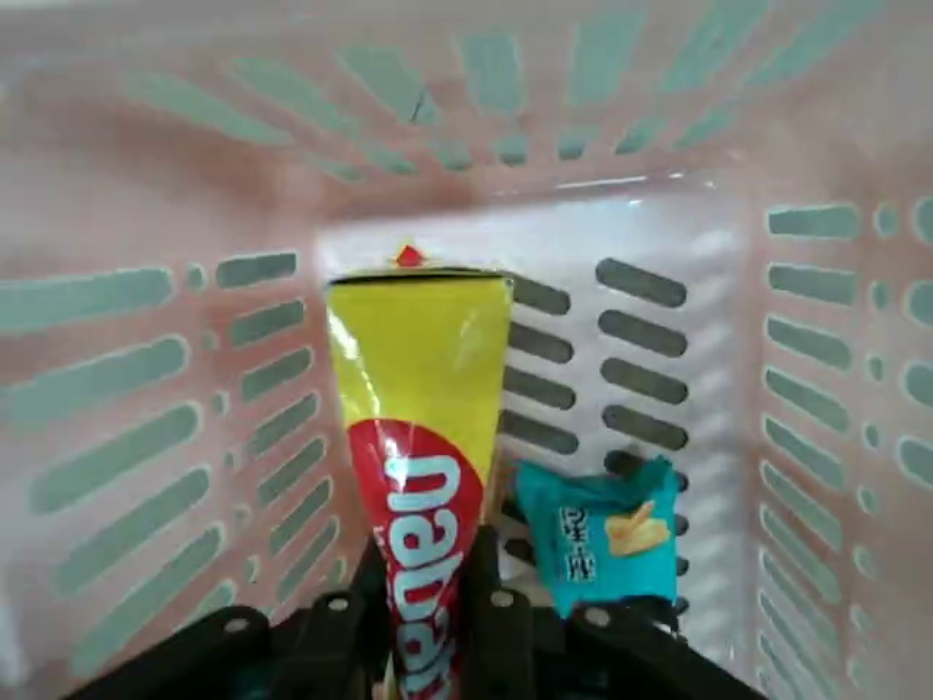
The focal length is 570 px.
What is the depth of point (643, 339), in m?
0.21
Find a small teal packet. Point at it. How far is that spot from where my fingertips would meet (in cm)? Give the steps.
Where the fingertips would meet: pixel (437, 550), depth ≈ 15.6 cm
Small teal packet: pixel (580, 565), depth ≈ 18.9 cm
Forward = object depth - fingertip depth = 18.9 - 15.6 = 3.3 cm
Right of the fingertips ≈ 4.6 cm
Down from the fingertips ≈ 1.7 cm
Straight-line distance = sqrt(forward^2 + right^2 + down^2) = sqrt(3.3^2 + 4.6^2 + 1.7^2) = 5.9 cm
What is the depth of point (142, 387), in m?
0.12
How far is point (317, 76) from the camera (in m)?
0.08
